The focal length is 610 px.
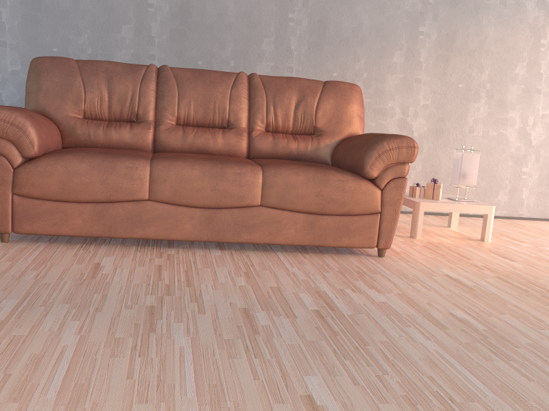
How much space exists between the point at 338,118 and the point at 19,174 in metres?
1.90

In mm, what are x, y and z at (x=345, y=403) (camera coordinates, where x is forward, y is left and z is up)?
(1520, -176, -493)

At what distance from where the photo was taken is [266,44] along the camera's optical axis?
4.72 meters

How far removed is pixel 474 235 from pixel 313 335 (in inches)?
102

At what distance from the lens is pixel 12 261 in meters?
2.63

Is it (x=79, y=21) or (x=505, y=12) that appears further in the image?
(x=505, y=12)

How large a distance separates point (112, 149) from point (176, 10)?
1672 mm

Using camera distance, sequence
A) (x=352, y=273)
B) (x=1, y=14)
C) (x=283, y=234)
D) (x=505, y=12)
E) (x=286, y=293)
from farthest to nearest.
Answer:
(x=505, y=12), (x=1, y=14), (x=283, y=234), (x=352, y=273), (x=286, y=293)

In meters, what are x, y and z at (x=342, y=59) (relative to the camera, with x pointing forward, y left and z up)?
(4.84, -0.53, 1.14)

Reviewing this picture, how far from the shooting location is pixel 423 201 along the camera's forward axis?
395cm

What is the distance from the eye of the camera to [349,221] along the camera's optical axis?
126 inches

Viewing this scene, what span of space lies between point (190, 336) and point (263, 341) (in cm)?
23

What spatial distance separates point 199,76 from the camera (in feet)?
12.3

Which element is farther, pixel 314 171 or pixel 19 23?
pixel 19 23

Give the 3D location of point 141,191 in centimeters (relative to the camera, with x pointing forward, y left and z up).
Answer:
(300, 65, 7)

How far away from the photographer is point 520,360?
1.92m

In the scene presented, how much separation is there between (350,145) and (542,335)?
167 cm

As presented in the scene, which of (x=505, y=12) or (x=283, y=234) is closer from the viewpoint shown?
(x=283, y=234)

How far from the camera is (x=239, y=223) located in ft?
10.2

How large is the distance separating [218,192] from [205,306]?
3.12 feet

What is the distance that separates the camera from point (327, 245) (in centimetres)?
321

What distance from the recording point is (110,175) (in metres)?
2.95

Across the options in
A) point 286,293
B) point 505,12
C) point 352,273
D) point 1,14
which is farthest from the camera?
point 505,12
